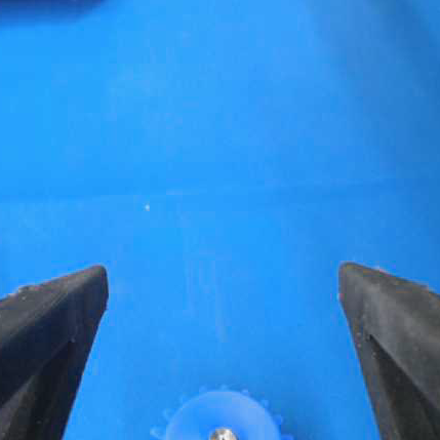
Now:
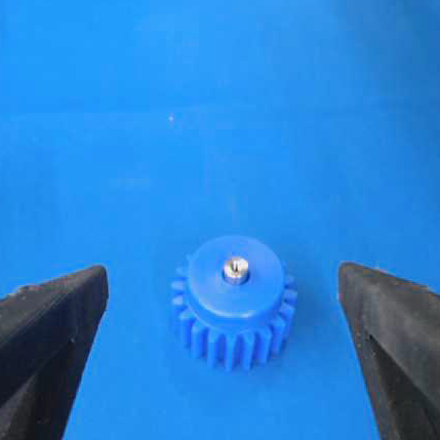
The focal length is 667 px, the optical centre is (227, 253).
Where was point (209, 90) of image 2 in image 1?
[191, 167]
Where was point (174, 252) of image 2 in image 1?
[149, 387]
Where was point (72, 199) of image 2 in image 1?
hidden
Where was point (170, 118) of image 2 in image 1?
[146, 204]
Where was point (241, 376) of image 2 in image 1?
out of view
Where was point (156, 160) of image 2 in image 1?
[128, 261]
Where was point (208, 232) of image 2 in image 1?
[190, 358]
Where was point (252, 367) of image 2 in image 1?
out of view
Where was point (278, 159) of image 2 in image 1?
[272, 257]
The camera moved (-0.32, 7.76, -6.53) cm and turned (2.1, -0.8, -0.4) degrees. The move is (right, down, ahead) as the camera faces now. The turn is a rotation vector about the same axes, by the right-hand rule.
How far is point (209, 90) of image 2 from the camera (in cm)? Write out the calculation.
Same point in image 1: (191, 167)
Lens distortion: small
Corrected for the turn = (191, 167) rotated by (-2.1, 0.8, 0.4) degrees = (201, 192)
Shift in y = 192 - 90 = 102 px
Pixels from centre = 192 - 253 = -61 px
Depth = (focal length * move down - pixels from centre * move ahead) / shift = (667 * 7.76 - (-61) * (-6.53)) / 102 = (5175.92 - 398.33) / 102 = 4777.59 / 102 = 46.8 cm
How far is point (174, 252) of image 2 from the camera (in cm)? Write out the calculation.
Same point in image 1: (149, 387)
Lens distortion: small
Corrected for the turn = (149, 387) rotated by (-2.1, 0.8, 0.4) degrees = (157, 412)
Shift in y = 412 - 252 = 160 px
Pixels from centre = 412 - 253 = 159 px
Depth = (focal length * move down - pixels from centre * move ahead) / shift = (667 * 7.76 - 159 * (-6.53)) / 160 = (5175.92 - (-1038.27)) / 160 = 6214.19 / 160 = 38.8 cm
